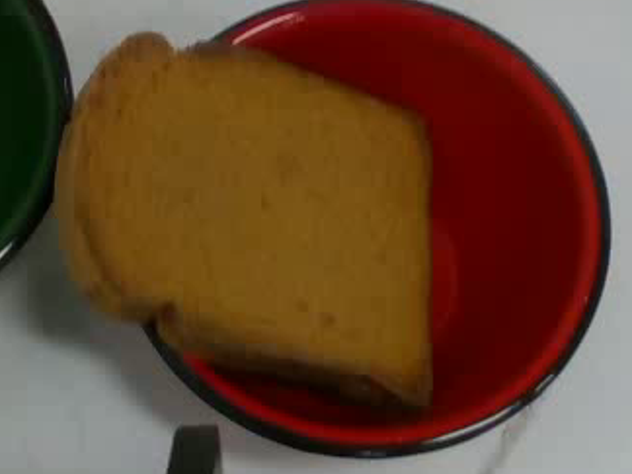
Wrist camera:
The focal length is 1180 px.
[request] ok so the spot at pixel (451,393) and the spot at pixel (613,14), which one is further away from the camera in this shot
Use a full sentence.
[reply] Of the spot at pixel (451,393) and the spot at pixel (613,14), the more distant from the viewpoint is the spot at pixel (613,14).
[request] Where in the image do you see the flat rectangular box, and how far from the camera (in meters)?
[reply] There isn't a flat rectangular box in this view.
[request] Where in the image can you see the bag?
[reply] I can't tell, because I don't see any bag.
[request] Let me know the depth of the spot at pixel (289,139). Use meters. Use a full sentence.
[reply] The estimated depth of the spot at pixel (289,139) from the camera is 0.331 m.
